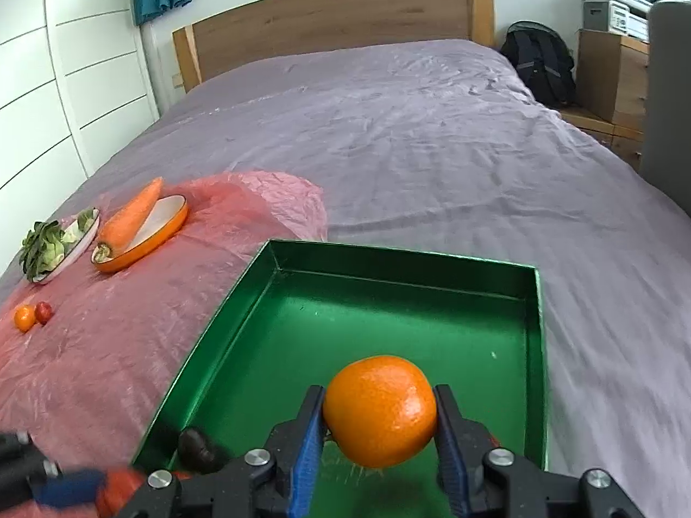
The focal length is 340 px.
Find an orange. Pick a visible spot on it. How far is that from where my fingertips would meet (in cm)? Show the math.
Where the fingertips would meet: at (380, 399), depth ≈ 12.9 cm
Orange: at (380, 404), depth ≈ 10.0 cm
Forward = object depth − fingertip depth = 10.0 − 12.9 = -2.9 cm
Right of the fingertips ≈ 0.0 cm
Down from the fingertips ≈ -0.6 cm
Total distance = √(forward² + right² + down²) = √((-2.9)² + 0.0² + (-0.6)²) = 3.0 cm
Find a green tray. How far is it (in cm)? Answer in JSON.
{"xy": [311, 309], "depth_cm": 25.4}
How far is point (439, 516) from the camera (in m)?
0.146
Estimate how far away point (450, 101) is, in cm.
69.7
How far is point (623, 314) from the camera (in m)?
0.213
